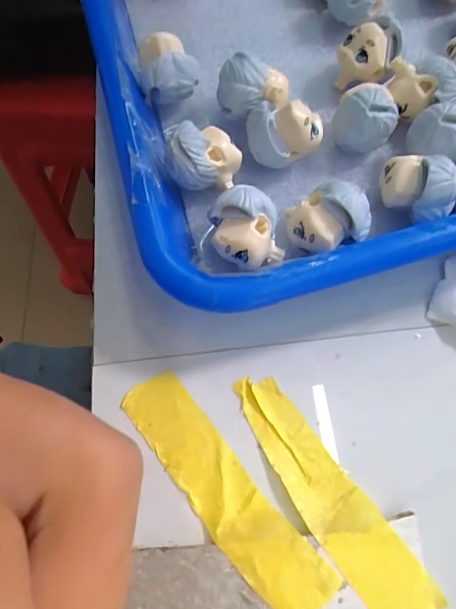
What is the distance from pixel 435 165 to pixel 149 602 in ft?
0.533

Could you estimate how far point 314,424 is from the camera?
5.41 inches

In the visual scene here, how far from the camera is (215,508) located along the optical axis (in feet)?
0.419

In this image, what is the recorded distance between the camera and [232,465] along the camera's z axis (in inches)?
5.23

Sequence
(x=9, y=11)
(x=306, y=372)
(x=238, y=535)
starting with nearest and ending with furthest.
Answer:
1. (x=238, y=535)
2. (x=306, y=372)
3. (x=9, y=11)

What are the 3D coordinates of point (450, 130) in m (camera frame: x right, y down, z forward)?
(0.080, -0.062, 0.145)

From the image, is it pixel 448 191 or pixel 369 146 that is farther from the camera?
pixel 369 146

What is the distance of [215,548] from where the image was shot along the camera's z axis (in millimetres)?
122

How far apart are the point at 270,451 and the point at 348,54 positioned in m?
0.156

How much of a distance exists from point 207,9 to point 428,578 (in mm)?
250

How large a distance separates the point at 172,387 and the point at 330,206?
81 mm

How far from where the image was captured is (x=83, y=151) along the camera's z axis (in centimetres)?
59.4

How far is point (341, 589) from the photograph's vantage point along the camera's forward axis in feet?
0.382

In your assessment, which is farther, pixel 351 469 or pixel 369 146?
pixel 369 146

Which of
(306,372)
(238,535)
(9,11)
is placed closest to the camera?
(238,535)

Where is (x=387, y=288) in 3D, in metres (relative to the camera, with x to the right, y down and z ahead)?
(0.061, -0.006, 0.154)

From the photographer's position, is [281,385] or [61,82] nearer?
[281,385]

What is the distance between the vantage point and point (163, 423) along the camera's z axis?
0.139 metres

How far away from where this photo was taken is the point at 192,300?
0.126 metres

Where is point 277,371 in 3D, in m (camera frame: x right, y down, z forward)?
(0.017, 0.024, 0.144)

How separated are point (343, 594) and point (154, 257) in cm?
11.5

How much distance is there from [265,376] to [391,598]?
73 millimetres

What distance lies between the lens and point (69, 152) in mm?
601
